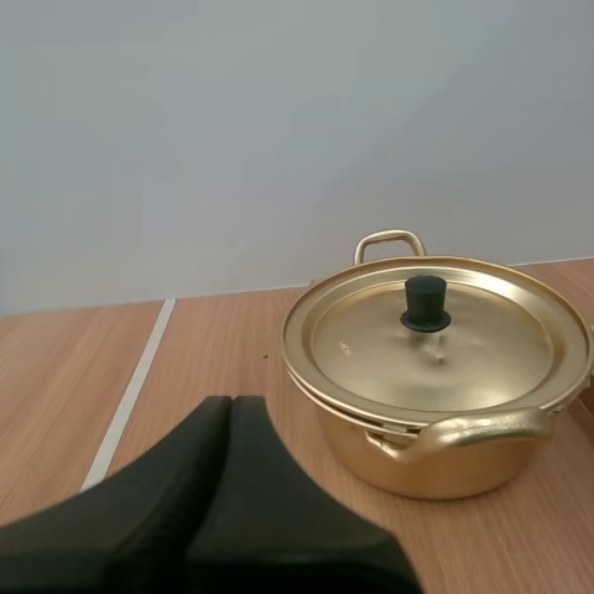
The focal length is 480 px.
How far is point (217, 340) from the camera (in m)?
0.429
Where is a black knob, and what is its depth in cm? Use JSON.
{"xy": [423, 316], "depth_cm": 26.8}
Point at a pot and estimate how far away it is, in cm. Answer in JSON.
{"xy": [438, 364], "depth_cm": 24.5}
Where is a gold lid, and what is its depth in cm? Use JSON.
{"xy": [515, 347], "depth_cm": 25.3}
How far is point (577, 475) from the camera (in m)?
0.264
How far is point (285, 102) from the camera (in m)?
0.404
